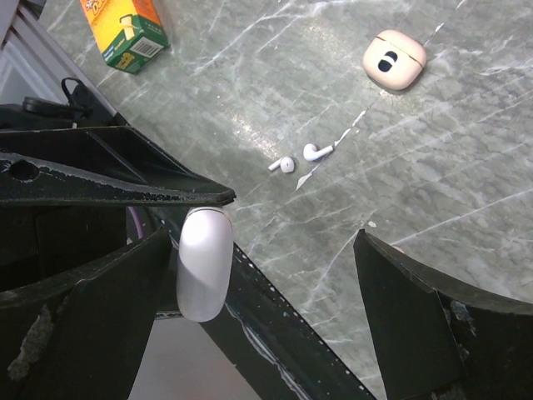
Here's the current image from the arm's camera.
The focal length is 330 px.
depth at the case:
137 mm.
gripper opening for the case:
23 mm.
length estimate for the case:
52 mm.
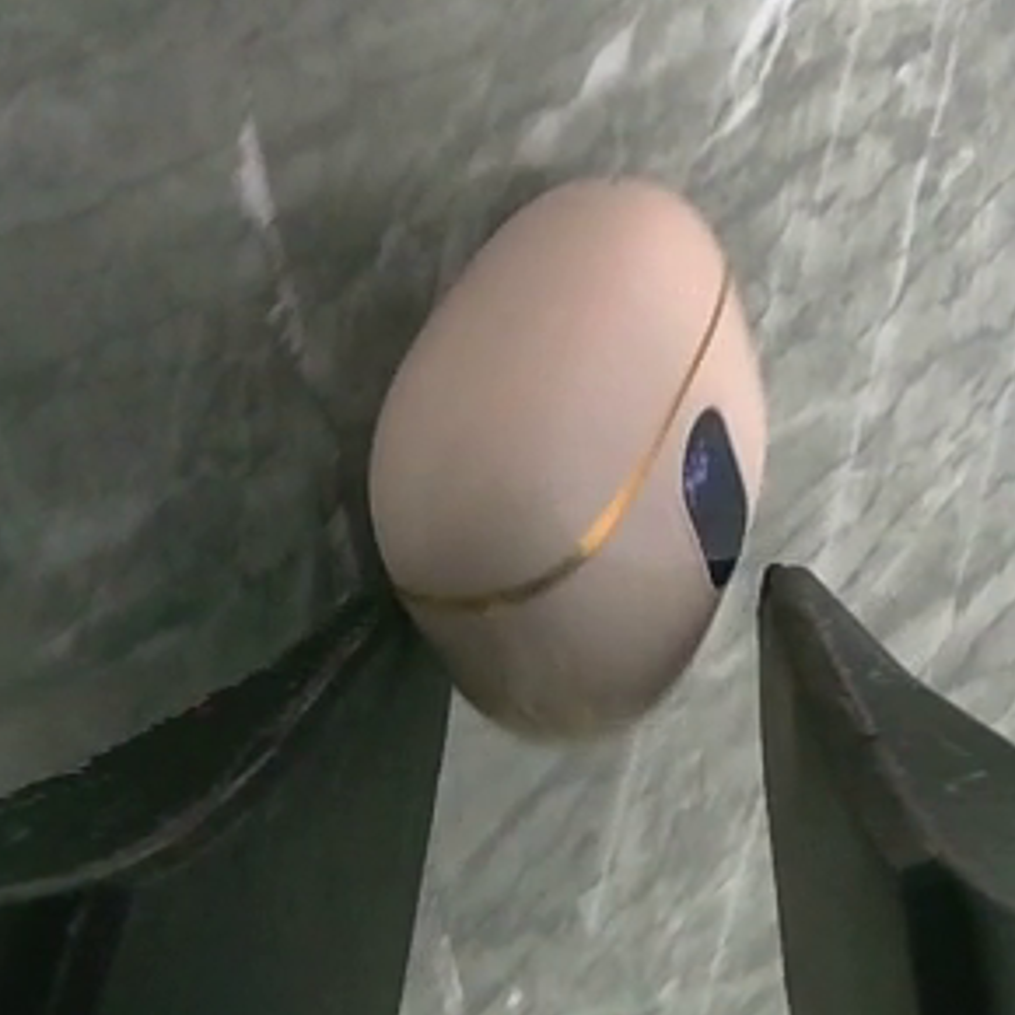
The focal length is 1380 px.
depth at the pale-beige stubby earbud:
117 mm.
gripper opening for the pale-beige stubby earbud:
37 mm.
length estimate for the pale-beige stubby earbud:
53 mm.
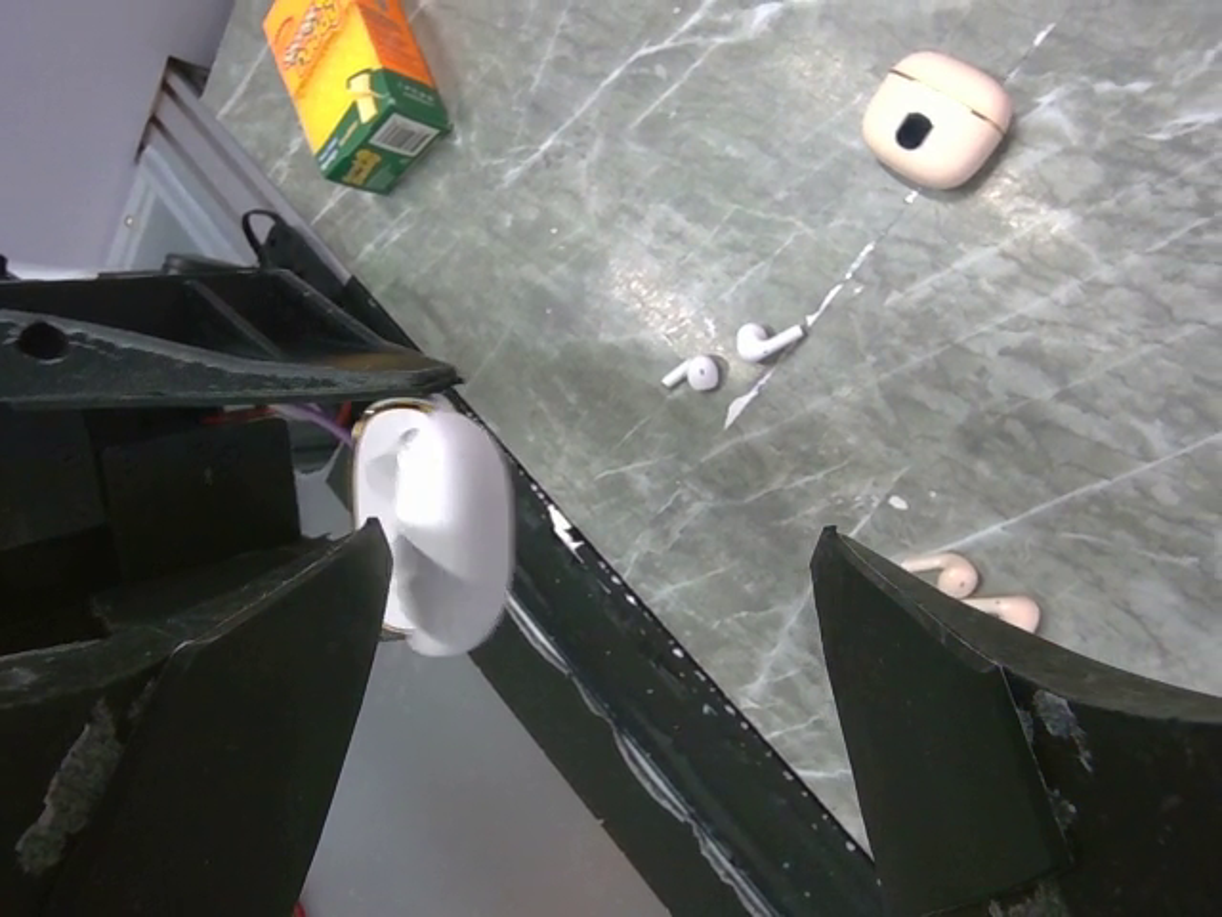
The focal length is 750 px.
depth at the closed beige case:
293 mm.
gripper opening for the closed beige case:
54 mm.
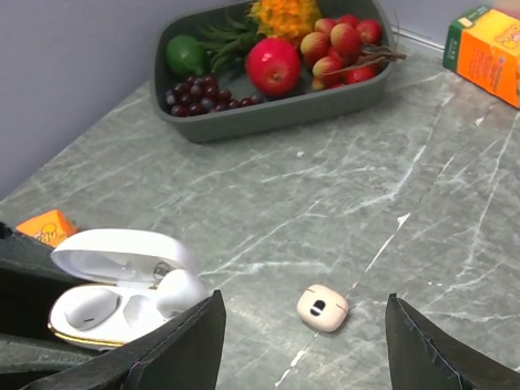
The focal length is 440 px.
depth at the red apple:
612 mm.
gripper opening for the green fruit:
64 mm.
